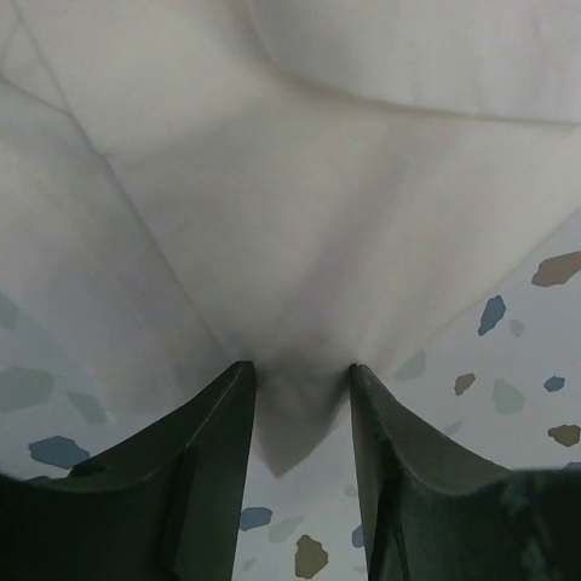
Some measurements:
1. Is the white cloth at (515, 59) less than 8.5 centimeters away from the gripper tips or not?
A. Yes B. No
B. No
